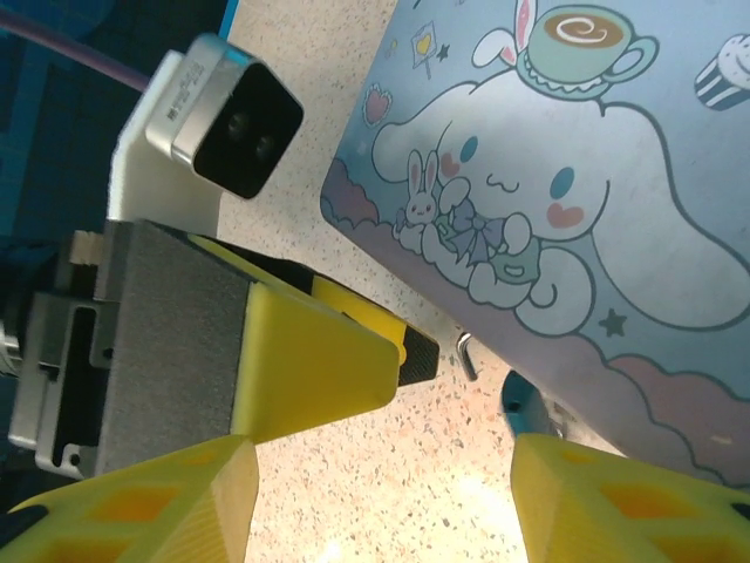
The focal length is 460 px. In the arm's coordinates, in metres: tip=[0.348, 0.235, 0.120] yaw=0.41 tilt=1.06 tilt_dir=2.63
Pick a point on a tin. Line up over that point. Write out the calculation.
Tin: pixel (609, 235)
Where the gripper would land: (494, 450)
Error right in the image ≈ 0.039 m
Error up in the image ≈ 0.046 m
Image right, in the arm's axes = (cos(yaw), sin(yaw)) = (cos(0.41), sin(0.41)) = (0.917, 0.399)
Image up, in the arm's axes = (-sin(yaw), cos(yaw)) = (-0.399, 0.917)
Move = error right × image right + error up × image up = 0.039 × (0.917, 0.399) + 0.046 × (-0.399, 0.917) = (0.017, 0.058) m
Goal = tip + move = (0.348, 0.235) + (0.017, 0.058) = (0.365, 0.293) m
Distance to move = √(0.017² + 0.058²) = 0.060 m
Lined up to begin with (within 0.02 m)? 0.060 ≥ 0.02, so no
